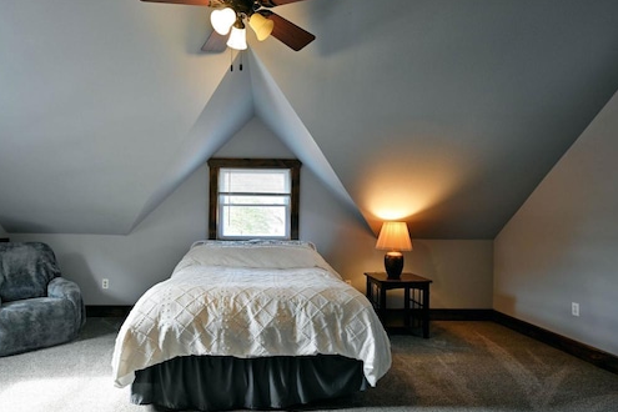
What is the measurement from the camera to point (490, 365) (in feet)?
10.6

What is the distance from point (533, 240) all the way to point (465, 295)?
1.00 metres

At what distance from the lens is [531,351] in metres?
3.64

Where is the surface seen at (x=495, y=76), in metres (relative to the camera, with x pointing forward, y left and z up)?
(3.16, -1.36, 0.95)

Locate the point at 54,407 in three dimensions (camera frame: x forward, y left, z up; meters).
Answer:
(2.20, 1.48, -1.17)

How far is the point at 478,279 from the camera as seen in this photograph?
190 inches

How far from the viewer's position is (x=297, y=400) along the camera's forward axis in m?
2.38

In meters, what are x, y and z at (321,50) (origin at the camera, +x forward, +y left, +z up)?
(2.96, -0.08, 1.11)

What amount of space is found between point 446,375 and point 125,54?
3.24 meters

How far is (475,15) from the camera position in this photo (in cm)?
283

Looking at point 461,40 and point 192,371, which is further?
point 461,40

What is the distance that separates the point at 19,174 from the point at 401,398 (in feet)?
12.0

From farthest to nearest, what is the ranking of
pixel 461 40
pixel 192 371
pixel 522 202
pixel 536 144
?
pixel 522 202
pixel 536 144
pixel 461 40
pixel 192 371

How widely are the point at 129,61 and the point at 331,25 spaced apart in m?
1.46

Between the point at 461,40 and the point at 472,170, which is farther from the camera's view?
the point at 472,170

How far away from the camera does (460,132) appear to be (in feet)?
11.6

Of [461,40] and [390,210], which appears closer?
[461,40]

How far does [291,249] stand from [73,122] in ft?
7.31

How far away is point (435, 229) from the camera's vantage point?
4.60 meters

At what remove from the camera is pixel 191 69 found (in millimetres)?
2990

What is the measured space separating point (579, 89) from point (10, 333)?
474 centimetres

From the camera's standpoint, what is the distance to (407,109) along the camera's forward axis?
3.34 metres

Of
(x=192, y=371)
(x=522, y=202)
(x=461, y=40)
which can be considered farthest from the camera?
(x=522, y=202)
